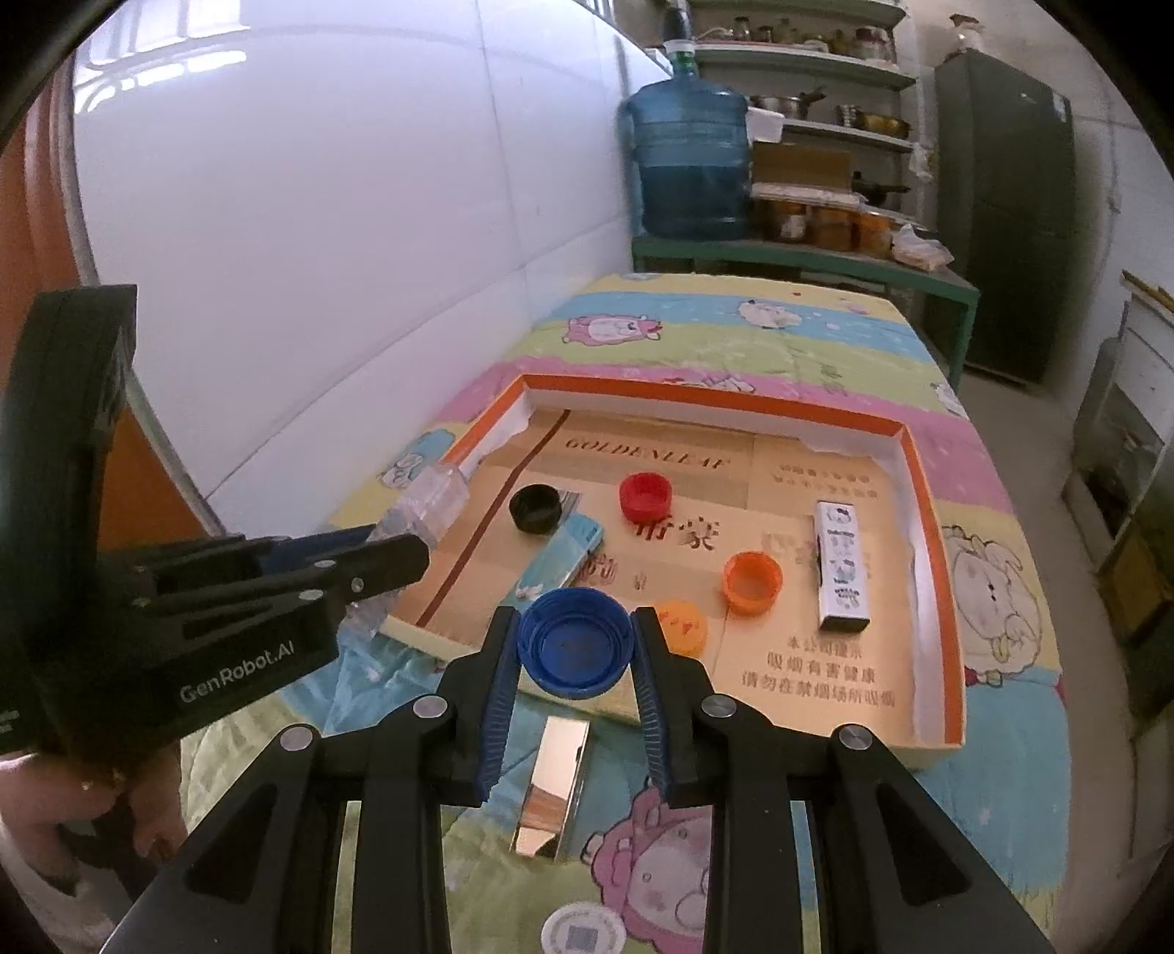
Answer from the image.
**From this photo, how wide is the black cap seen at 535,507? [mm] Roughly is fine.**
32 millimetres

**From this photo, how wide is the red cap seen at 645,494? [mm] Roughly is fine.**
30 millimetres

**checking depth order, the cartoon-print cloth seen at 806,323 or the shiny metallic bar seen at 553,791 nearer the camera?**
the shiny metallic bar

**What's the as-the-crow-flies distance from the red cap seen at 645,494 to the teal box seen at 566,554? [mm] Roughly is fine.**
62 millimetres

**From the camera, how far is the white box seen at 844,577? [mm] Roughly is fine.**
197 millimetres

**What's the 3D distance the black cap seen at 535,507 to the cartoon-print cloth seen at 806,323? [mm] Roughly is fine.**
425 millimetres

